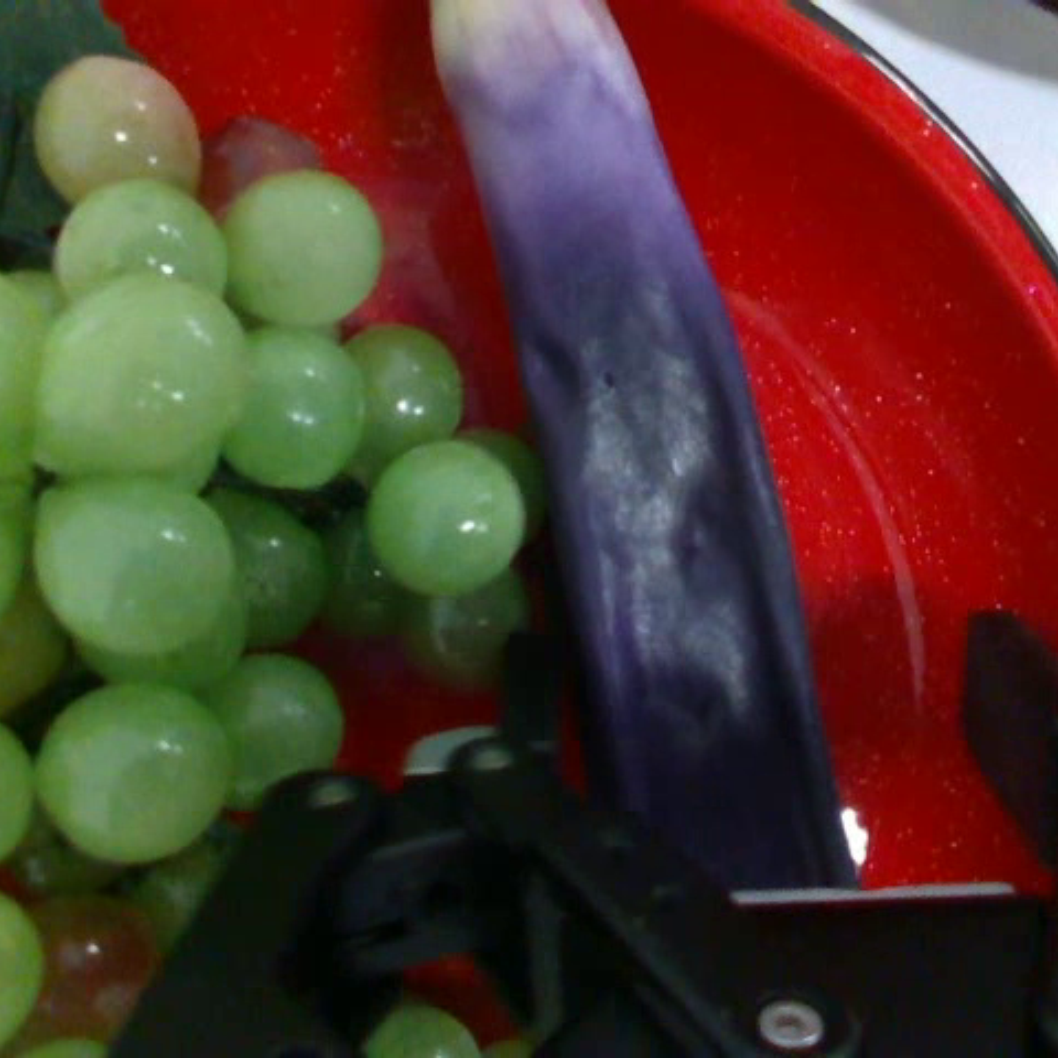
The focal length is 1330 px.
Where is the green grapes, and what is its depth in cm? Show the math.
Location: (124, 552)
Endpoints: (135, 481), (141, 660)
Span in pixels = √((141 − 135)² + (660 − 481)²) = 179 px
Actual span ≈ 2.0 cm
Distance = focal length × actual span ÷ span in pixels = 1330 × 2.0 ÷ 179 = 14.9 cm
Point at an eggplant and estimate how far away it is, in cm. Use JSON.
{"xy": [642, 505], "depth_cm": 17.7}
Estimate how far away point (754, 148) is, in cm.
19.8
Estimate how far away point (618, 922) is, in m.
0.106
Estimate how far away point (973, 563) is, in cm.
20.7
